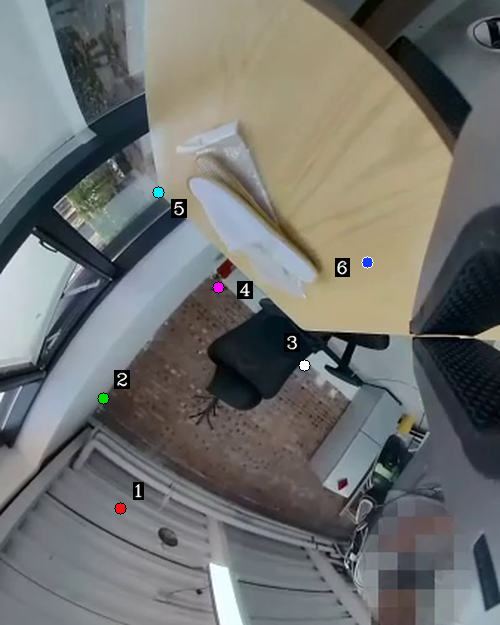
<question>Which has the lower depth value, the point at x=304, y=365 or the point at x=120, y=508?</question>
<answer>point at x=120, y=508</answer>
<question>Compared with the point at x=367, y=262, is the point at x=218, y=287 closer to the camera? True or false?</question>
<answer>False</answer>
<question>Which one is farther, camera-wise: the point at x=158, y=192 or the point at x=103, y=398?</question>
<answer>point at x=103, y=398</answer>
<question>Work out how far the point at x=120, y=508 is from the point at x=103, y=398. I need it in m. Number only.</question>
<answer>1.20</answer>
